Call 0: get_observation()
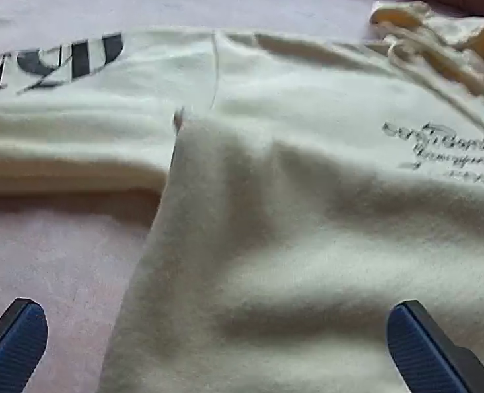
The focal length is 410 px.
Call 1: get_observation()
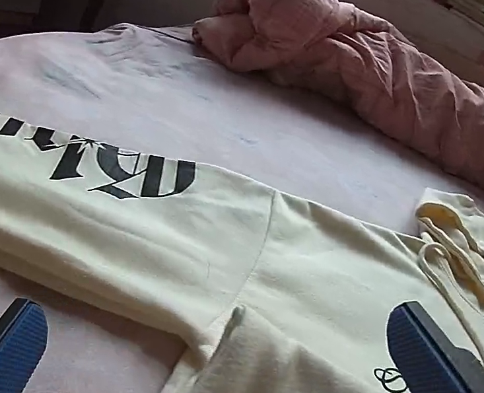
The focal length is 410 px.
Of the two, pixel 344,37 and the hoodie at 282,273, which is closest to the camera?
the hoodie at 282,273
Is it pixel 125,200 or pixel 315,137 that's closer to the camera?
pixel 125,200
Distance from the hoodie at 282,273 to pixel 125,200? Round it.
14 cm
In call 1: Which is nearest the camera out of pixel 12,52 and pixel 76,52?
pixel 12,52
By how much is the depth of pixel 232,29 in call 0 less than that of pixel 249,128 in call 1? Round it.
16 cm
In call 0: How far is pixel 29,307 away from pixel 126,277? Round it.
6 cm
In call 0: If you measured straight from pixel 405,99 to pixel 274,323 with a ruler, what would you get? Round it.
28 cm
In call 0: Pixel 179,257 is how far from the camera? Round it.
12 cm
